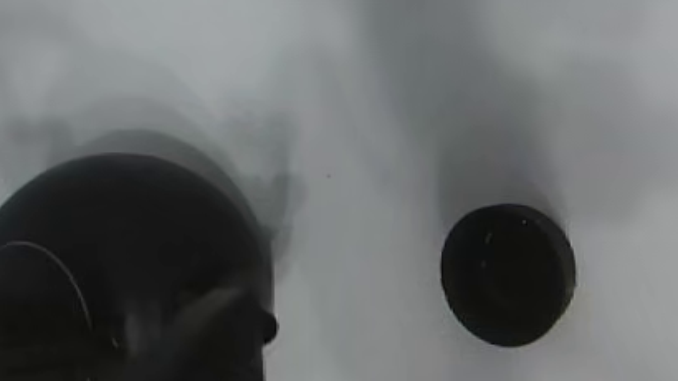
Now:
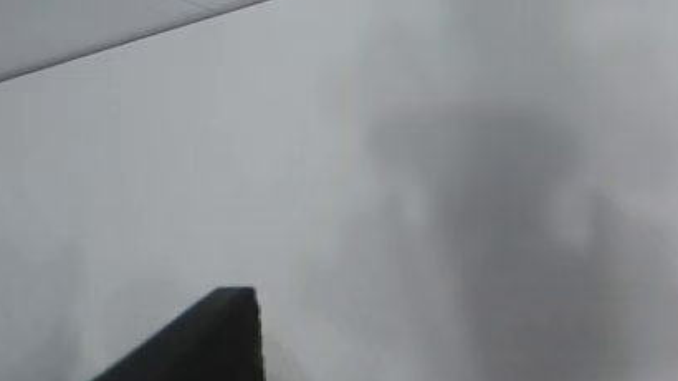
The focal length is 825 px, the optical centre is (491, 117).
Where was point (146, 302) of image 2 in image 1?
[16, 38]
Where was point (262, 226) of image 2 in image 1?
out of view
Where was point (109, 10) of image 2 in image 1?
out of view
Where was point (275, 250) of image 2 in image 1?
out of view
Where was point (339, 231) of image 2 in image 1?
out of view
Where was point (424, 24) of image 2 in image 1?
out of view
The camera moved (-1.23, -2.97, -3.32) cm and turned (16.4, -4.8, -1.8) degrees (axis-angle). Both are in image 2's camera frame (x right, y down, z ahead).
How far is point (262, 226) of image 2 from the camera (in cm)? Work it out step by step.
Match in image 1: out of view, so can't triangulate
Estimated depth ≈ 49.2 cm
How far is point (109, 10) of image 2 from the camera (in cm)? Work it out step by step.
Match in image 1: out of view, so can't triangulate
Estimated depth ≈ 56.2 cm
